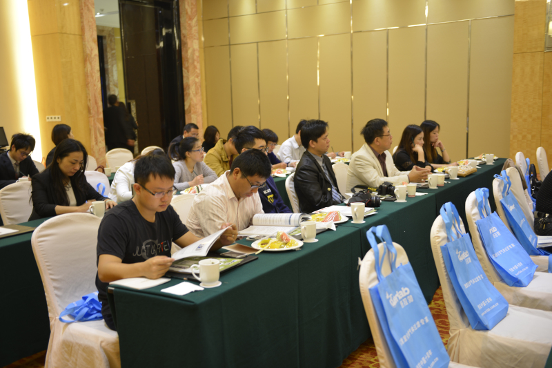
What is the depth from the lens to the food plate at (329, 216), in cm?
350.0
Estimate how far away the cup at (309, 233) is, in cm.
306.2
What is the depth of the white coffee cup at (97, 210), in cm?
364.8
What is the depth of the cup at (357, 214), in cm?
344.8
